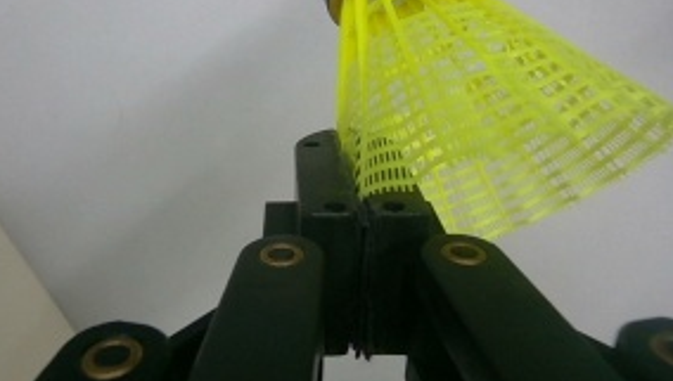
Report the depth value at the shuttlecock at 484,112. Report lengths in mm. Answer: 89 mm
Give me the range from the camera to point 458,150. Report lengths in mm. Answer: 91 mm
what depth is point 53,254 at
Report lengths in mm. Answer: 180 mm
